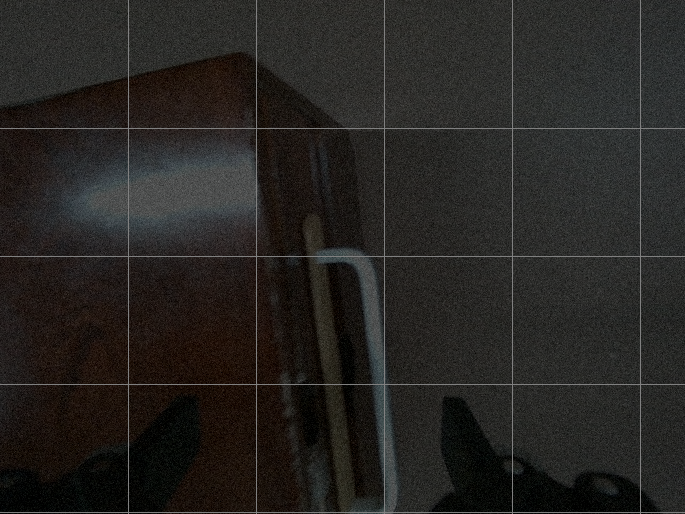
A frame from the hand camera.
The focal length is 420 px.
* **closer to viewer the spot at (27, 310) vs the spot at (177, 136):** The spot at (177, 136)
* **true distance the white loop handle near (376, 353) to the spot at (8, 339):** 19.7 cm
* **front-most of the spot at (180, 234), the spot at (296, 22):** The spot at (180, 234)
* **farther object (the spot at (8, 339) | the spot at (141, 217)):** The spot at (8, 339)
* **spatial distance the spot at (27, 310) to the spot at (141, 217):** 8.8 cm
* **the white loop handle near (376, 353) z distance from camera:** 23.1 cm
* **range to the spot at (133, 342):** 20.1 cm
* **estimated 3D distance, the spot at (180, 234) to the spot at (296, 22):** 27.3 cm
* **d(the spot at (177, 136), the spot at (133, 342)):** 10.1 cm
